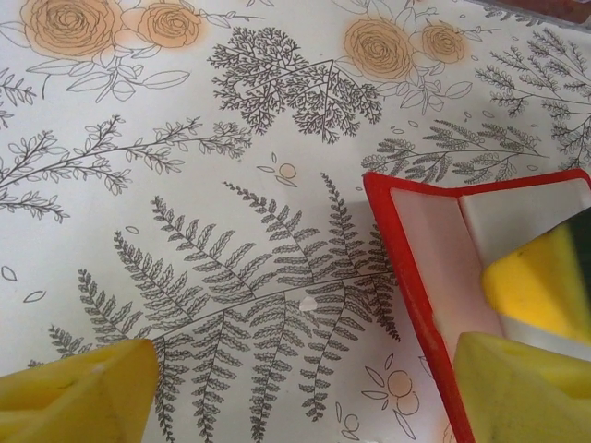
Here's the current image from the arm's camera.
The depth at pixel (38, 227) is 5.2 inches.
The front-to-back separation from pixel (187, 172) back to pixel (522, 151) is 1.7 inches.
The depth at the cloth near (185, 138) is 6.1 inches.
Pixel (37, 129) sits 5.6 inches from the camera.
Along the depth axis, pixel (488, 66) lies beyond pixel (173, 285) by 2.7 inches.
